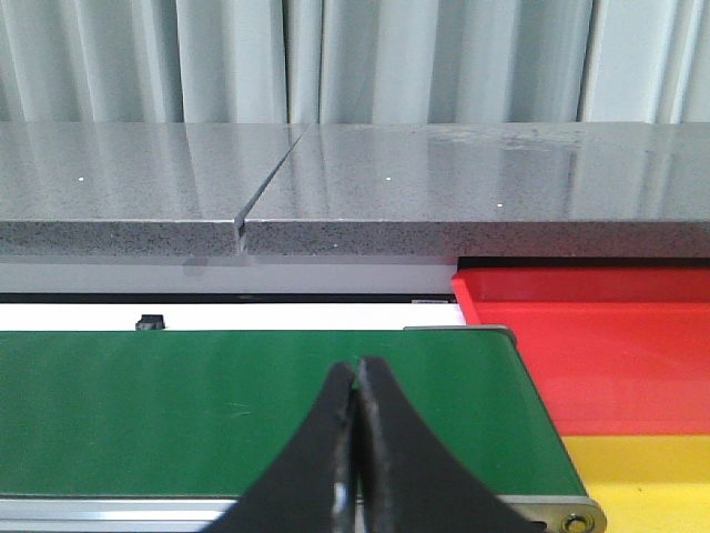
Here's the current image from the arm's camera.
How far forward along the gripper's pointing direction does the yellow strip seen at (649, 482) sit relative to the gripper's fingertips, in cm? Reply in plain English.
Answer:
The yellow strip seen at (649, 482) lies ahead of the gripper tips, along the gripper axis, by 17.5cm.
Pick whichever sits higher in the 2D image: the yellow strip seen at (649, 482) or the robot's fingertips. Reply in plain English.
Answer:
The robot's fingertips are higher in the 2D image.
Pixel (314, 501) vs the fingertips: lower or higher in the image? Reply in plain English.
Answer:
In the image, pixel (314, 501) appears lower than the fingertips.
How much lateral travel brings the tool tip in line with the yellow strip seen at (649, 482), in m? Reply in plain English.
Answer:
The lateral offset of the yellow strip seen at (649, 482) from the gripper fingertips is 0.181m right.
